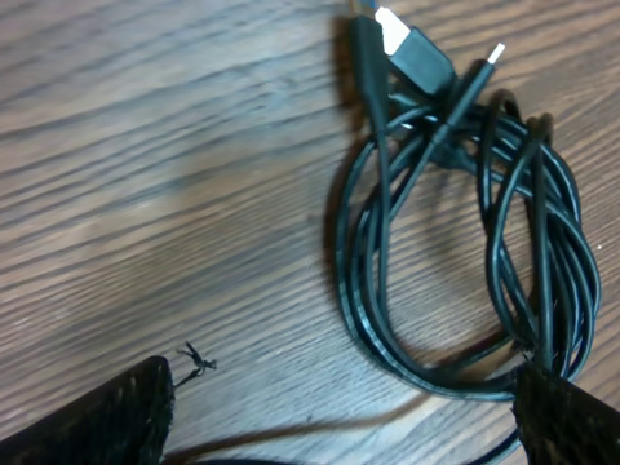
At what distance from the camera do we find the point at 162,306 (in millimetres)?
163

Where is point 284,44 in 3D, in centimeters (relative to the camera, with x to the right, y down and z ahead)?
(-0.9, -6.8, 15.4)

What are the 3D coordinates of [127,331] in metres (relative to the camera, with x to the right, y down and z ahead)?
(-0.067, 0.037, 0.163)

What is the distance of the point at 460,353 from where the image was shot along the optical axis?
7.37 inches

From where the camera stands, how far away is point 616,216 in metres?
0.188

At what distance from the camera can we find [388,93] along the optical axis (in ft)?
0.467

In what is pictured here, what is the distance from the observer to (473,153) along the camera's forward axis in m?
0.165

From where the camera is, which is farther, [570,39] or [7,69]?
[570,39]

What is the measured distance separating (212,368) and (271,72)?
116 millimetres

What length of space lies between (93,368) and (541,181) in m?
0.182

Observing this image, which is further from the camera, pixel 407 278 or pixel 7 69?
pixel 407 278

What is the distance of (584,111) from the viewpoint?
17.7cm

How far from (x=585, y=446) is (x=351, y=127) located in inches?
5.02

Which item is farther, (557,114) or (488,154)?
(557,114)

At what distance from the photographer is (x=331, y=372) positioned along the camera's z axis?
179 millimetres

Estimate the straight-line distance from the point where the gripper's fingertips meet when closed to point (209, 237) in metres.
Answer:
0.087

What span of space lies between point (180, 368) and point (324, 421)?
2.58 inches

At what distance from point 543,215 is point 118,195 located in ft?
0.509

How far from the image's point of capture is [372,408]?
0.185 metres

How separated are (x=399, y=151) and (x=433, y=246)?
44mm

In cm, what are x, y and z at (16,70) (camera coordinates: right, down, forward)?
(-9.4, -5.2, 14.3)

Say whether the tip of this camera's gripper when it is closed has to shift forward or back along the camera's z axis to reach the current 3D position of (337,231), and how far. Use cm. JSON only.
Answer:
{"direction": "forward", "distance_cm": 6.8}

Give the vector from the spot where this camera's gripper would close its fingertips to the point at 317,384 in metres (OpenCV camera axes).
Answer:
(-0.005, 0.031, 0.084)

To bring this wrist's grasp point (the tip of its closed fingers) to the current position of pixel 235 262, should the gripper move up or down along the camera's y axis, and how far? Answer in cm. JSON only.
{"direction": "up", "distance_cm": 2.2}

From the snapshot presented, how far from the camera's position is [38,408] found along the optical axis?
16.3 cm
